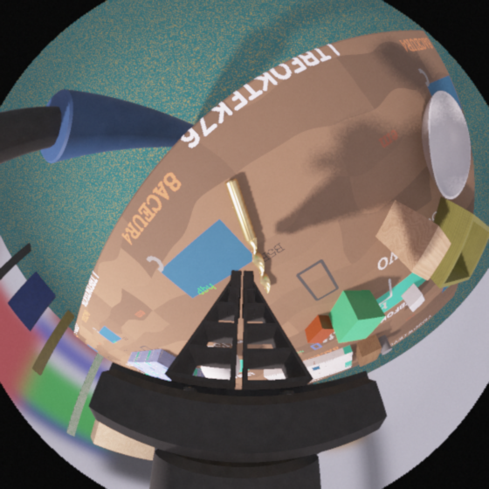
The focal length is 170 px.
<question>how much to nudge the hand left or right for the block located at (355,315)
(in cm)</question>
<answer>Around 12.7cm to the right.</answer>
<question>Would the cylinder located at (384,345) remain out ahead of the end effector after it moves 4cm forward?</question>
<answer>No.</answer>
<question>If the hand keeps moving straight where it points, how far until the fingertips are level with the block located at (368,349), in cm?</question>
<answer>Around 1.4cm to go.</answer>
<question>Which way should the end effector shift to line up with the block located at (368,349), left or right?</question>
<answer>I'd say right.</answer>
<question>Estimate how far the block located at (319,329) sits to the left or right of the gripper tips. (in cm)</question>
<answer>Maybe 10.2cm to the right.</answer>
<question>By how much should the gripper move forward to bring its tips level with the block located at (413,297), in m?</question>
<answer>I'd say 0.017m.</answer>
